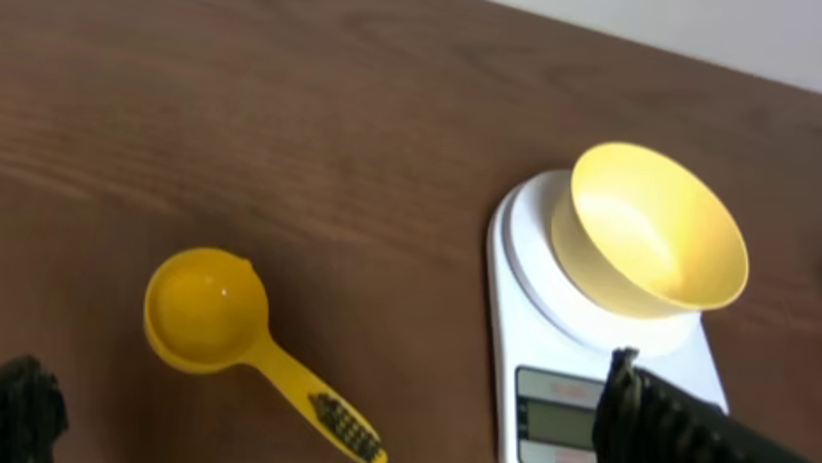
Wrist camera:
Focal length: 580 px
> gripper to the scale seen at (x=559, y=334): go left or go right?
Right!
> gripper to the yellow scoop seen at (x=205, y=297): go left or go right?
Left!
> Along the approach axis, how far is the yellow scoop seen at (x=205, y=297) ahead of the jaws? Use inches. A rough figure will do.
That'd be 7 in.
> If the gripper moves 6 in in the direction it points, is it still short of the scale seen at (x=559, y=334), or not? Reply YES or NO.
YES
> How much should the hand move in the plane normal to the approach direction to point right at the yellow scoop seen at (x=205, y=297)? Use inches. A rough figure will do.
Move 3 in left and 5 in down.
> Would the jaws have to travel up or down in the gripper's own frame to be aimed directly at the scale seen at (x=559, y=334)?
The gripper should go down.
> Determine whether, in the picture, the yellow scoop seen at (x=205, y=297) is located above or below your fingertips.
In the picture, the yellow scoop seen at (x=205, y=297) is above the fingertips.
